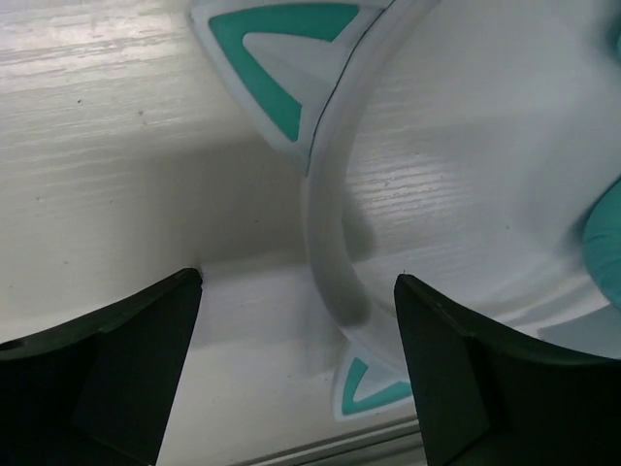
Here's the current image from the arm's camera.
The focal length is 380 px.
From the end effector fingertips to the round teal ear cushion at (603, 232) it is 0.132 metres.
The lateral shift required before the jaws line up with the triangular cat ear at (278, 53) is 0.004 metres left.
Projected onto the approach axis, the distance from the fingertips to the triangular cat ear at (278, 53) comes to 0.039 metres.
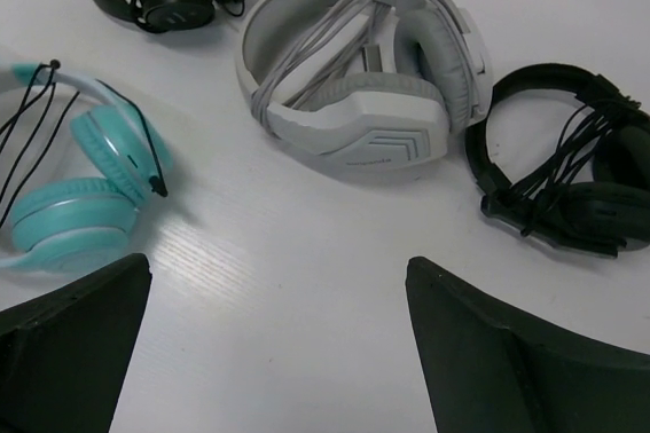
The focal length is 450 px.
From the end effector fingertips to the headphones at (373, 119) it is 0.212 metres.
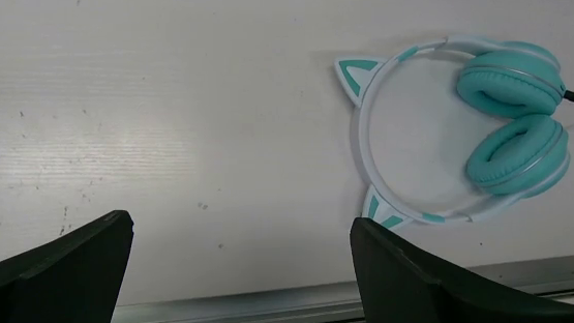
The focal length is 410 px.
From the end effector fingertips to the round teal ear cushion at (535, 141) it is 0.329 metres.
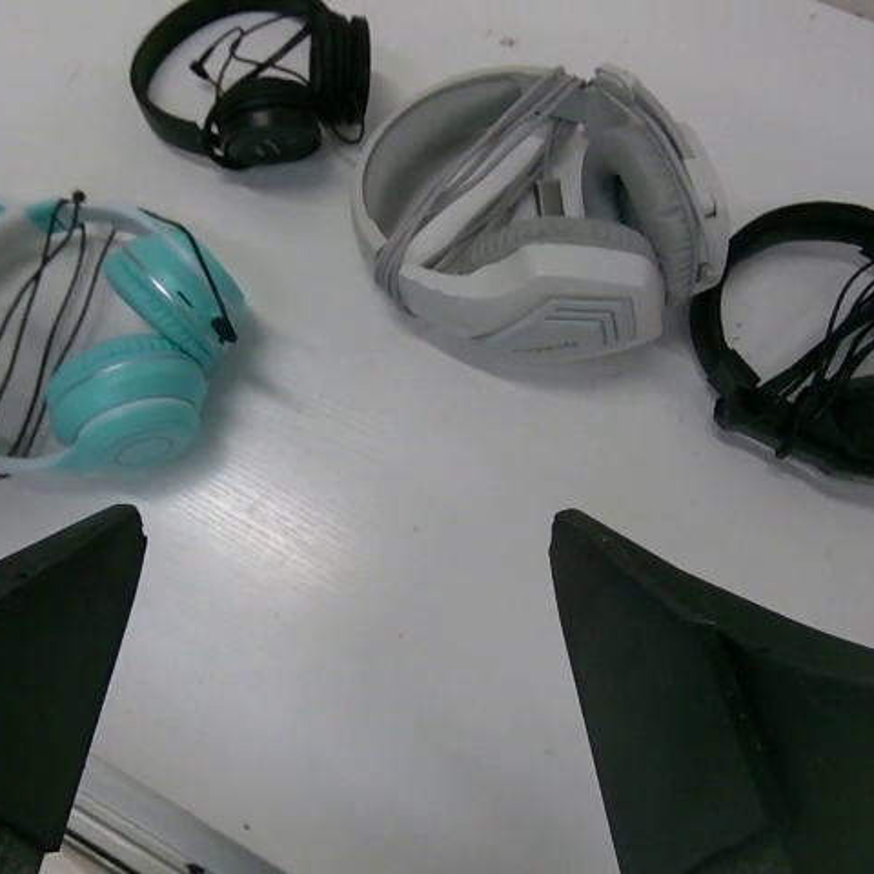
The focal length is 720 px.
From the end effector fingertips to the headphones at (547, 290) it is 0.259 metres.
